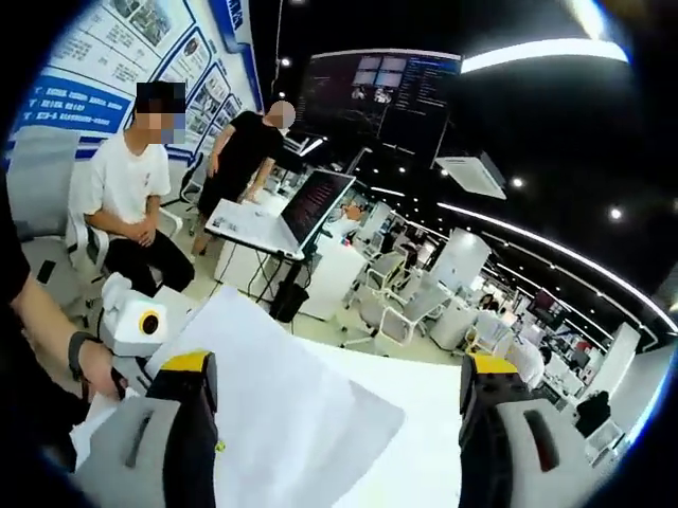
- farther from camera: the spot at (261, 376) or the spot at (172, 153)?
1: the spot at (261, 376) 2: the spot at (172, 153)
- 2
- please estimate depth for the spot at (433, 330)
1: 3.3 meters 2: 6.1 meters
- 1
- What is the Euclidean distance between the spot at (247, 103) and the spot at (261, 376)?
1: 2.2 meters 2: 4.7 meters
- 2
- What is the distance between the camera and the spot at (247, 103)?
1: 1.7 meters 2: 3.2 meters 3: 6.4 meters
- 2
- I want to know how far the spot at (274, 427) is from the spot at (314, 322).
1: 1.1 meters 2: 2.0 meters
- 2
